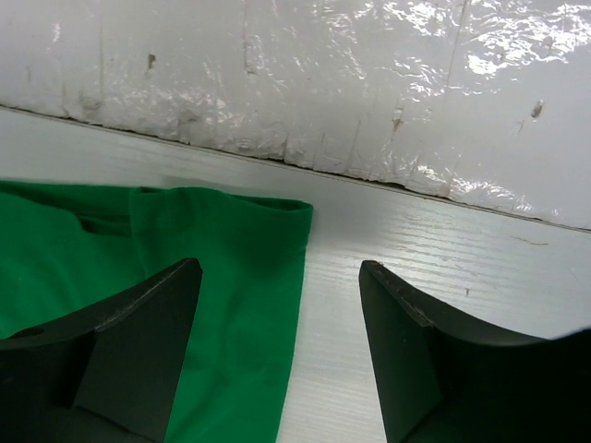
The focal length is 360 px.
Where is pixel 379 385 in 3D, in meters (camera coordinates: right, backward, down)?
(0.029, -0.116, 0.051)

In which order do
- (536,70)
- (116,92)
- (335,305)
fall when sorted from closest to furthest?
1. (536,70)
2. (116,92)
3. (335,305)

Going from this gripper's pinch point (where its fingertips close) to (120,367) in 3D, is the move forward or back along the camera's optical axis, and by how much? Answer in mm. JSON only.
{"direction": "back", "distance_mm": 66}

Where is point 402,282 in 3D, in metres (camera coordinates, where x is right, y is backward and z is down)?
(0.035, -0.114, 0.018)

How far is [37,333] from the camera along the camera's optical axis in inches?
2.92

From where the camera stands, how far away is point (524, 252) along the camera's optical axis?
0.164m

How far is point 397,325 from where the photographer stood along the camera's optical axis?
96mm

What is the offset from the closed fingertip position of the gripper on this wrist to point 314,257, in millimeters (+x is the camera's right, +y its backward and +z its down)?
(16, -26, -2)

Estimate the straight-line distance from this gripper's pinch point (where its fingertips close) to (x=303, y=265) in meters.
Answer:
0.029

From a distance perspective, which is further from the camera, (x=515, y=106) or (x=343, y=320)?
(x=343, y=320)

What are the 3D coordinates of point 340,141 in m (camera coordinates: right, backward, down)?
(0.021, -0.154, -0.037)

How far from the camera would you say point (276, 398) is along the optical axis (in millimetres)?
208

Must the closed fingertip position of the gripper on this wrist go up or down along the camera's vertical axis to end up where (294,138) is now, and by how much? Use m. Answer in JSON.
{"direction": "up", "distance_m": 0.055}

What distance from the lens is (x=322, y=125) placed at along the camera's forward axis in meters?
0.153

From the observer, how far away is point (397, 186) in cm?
16.1

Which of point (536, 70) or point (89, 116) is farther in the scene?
point (89, 116)

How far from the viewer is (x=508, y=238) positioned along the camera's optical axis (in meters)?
0.162

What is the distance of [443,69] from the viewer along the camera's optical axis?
13.9 cm

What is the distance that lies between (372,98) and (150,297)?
0.112m

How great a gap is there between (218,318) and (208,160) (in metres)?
0.084

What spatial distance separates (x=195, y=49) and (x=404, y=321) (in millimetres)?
131

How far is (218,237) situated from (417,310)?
0.109m

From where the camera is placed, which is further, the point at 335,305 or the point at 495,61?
the point at 335,305

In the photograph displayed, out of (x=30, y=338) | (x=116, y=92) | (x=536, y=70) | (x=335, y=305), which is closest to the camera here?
(x=30, y=338)

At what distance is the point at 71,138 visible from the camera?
0.547 ft

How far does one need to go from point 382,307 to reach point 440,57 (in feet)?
0.323

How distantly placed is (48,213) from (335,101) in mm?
146
